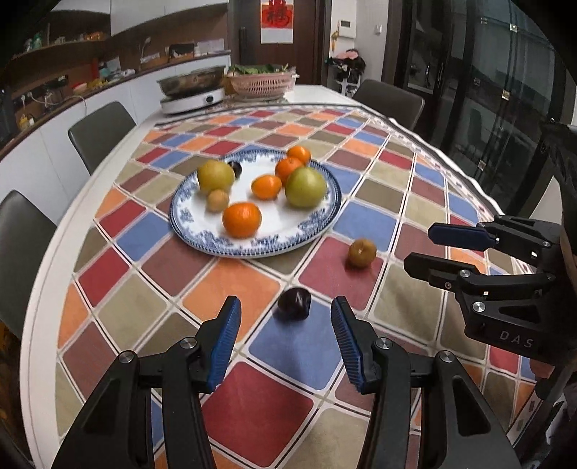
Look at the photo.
**Checking: how far is the point at (231, 285) from my camera right now?**
about 0.196 m

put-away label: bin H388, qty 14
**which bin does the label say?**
The label says bin H388.

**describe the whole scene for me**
A table with a multicolored tile top and a white rim fills most of the view, with fruit on a plate and two more round items on the tiles. Black gripper parts come in from the bottom and the right. Dark chairs, a white counter and dark glass-paneled doors are around the table.

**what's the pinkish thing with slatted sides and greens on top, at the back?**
It's a basket with leafy greens in it.

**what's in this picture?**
Robot grippers are at a colorful tiled table that has fruit on and around a patterned plate.

